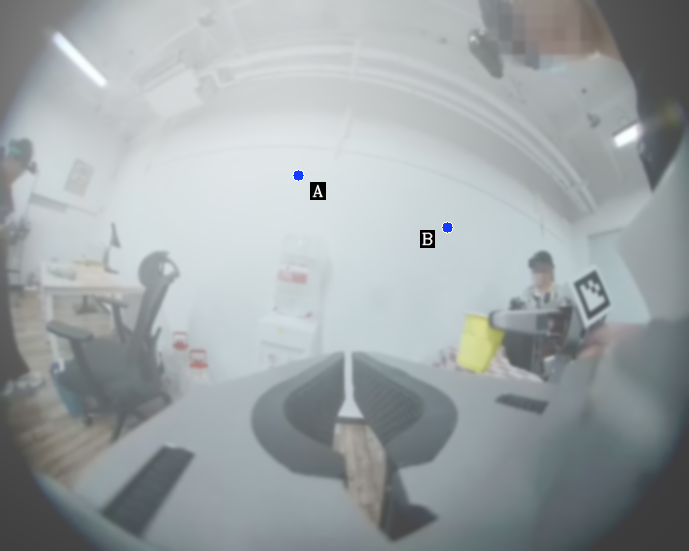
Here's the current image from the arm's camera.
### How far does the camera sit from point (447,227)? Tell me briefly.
Approximately 102.2 cm.

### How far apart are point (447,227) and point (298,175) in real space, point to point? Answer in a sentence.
That's roughly 110.9 cm.

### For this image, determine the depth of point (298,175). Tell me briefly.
About 101.7 cm.

